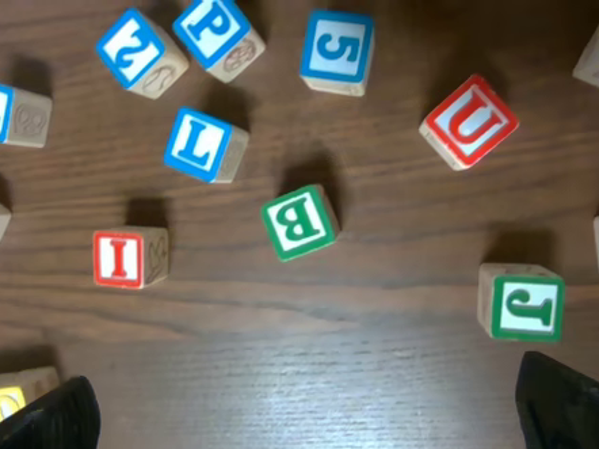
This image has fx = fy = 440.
To reach the blue-lettered cube located at column 340, row 34, does the red-lettered cube located at column 473, row 121 need to go left or right, judging by the image?
Answer:
Left
As seen in the frame, should the red-lettered cube located at column 473, row 121 be carried up or down to reach the blue-lettered cube located at column 340, row 34?
Answer:
Up
Would moving the gripper ahead by 400 mm carry its fingertips past the blue-lettered cube located at column 340, row 34?
Answer:
Yep
